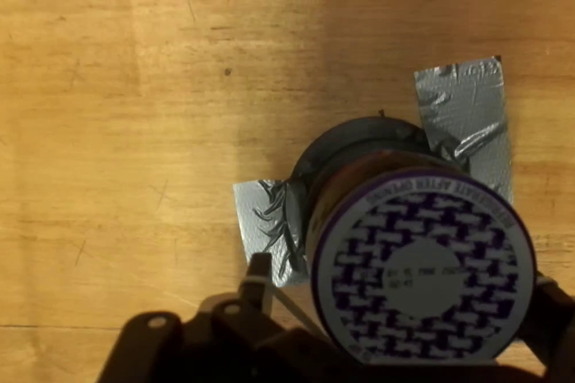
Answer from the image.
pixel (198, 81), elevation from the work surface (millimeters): 0
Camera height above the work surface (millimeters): 252
